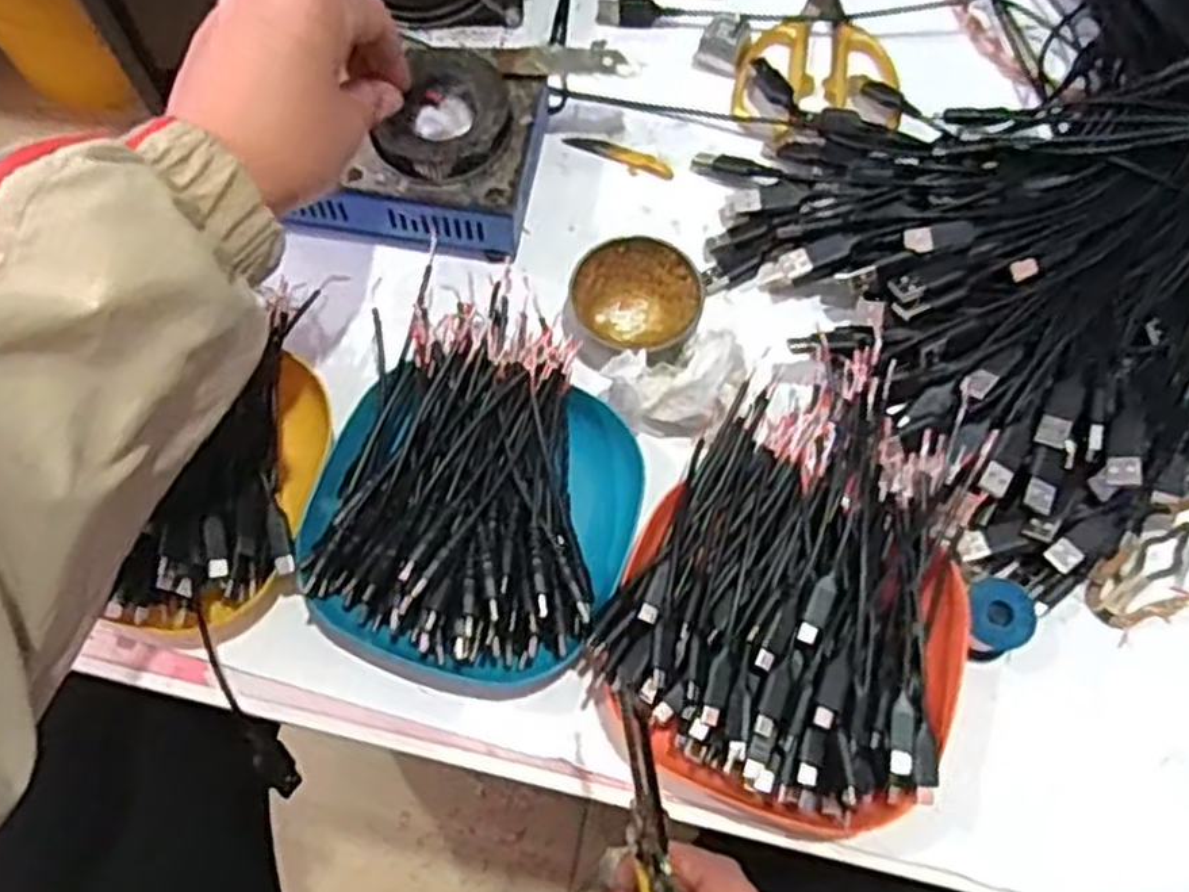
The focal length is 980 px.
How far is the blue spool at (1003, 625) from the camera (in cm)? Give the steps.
Endpoints: (990, 577), (990, 661)
Real span ≈ 3.6 cm
Span in pixels = 661 − 577 = 84 px
Distance = focal length × real span / span in pixels = 980 × 3.6 / 84 = 42.0 cm
